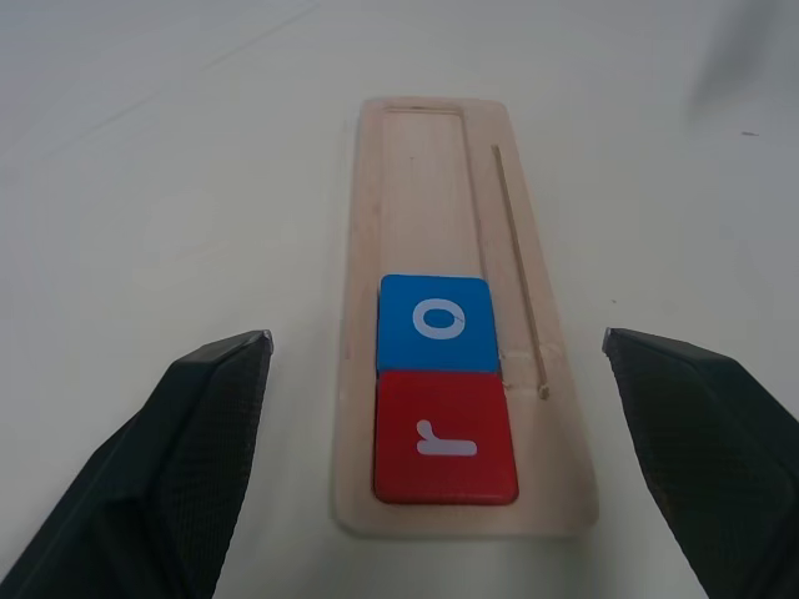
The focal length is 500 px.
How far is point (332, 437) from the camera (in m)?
0.12
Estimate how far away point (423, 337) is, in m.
0.13
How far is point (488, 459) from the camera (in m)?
0.11
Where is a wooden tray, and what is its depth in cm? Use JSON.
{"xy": [440, 200], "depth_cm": 16.7}
